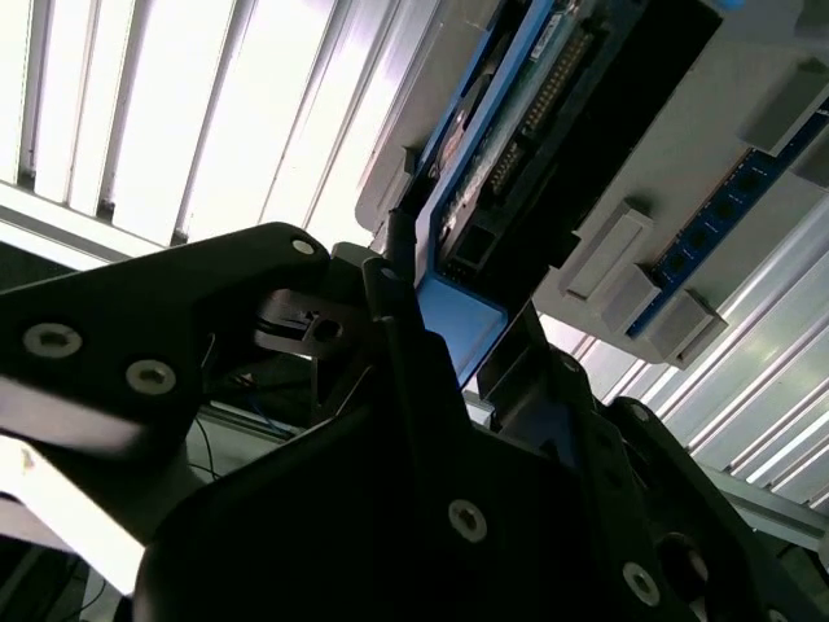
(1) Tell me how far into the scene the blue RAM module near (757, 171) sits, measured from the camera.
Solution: 232 mm
